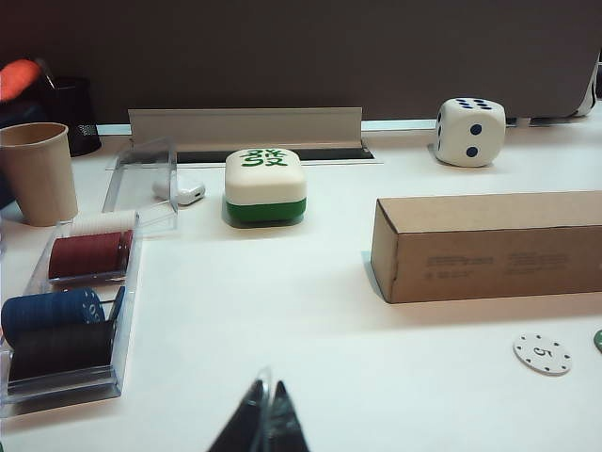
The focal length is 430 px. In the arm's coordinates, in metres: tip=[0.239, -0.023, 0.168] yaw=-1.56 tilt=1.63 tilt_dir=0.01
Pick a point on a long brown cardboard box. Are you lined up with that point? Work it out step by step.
Long brown cardboard box: pixel (517, 244)
Going straight down, the gripper lands: below the picture
Error right in the picture ≈ 0.171 m
Error up in the picture ≈ 0.232 m
Picture right, in the arm's axes = (cos(yaw), sin(yaw)) = (cos(-1.56), sin(-1.56)) = (0.011, -1.000)
Picture up, in the arm's axes = (-sin(yaw), cos(yaw)) = (1.000, 0.011)
Move = error right × picture right + error up × picture up = 0.171 × (0.011, -1.000) + 0.232 × (1.000, 0.011) = (0.234, -0.168) m
Target = tip + move = (0.239, -0.023) + (0.234, -0.168) = (0.473, -0.191) m
Length of the move = √(0.234² + (-0.168)²) = 0.288 m
Lined up (within 0.02 m)? 0.288 ≥ 0.02, so no
